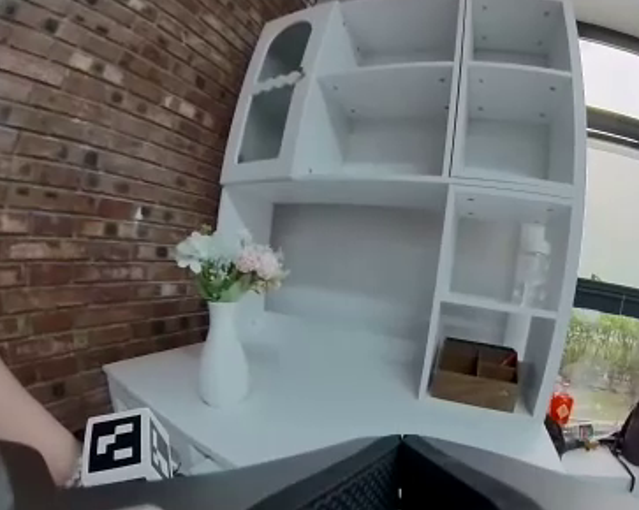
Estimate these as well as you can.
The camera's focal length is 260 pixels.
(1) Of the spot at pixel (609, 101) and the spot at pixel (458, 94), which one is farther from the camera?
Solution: spot at pixel (609, 101)
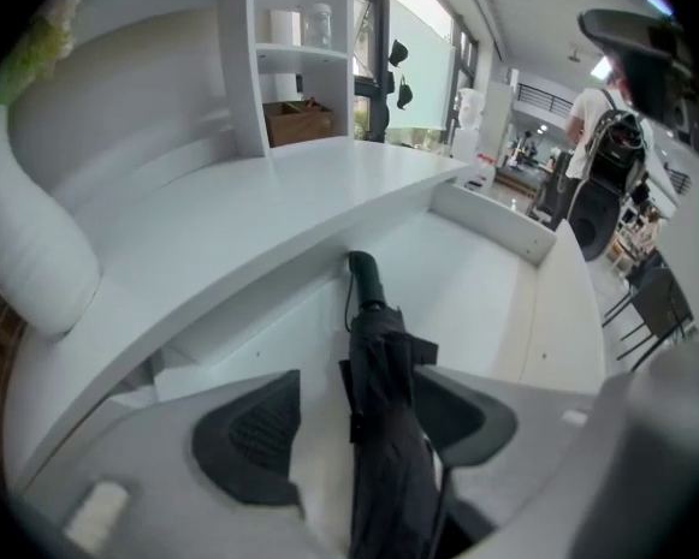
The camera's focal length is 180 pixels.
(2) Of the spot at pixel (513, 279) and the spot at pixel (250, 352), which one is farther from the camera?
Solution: spot at pixel (513, 279)
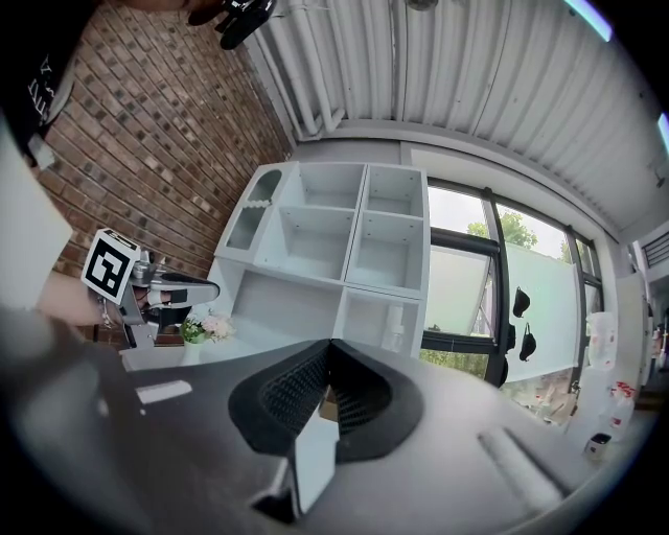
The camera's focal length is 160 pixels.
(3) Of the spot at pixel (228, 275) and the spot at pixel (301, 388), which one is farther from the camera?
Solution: spot at pixel (228, 275)
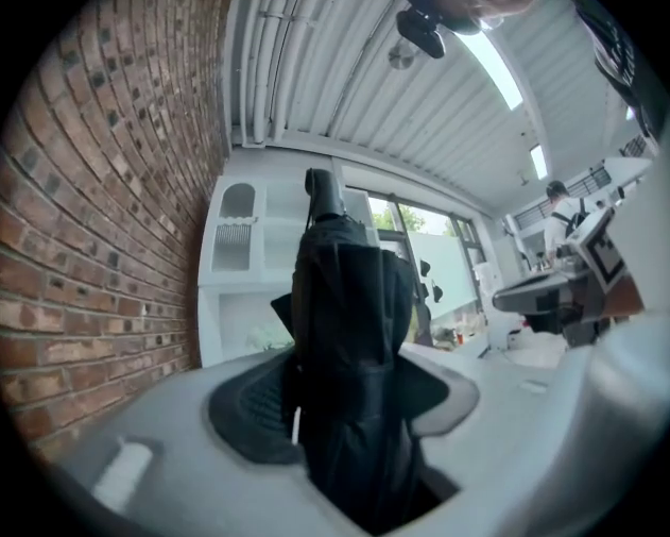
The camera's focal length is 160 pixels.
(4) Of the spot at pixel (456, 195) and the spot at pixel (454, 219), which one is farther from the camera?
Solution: spot at pixel (454, 219)
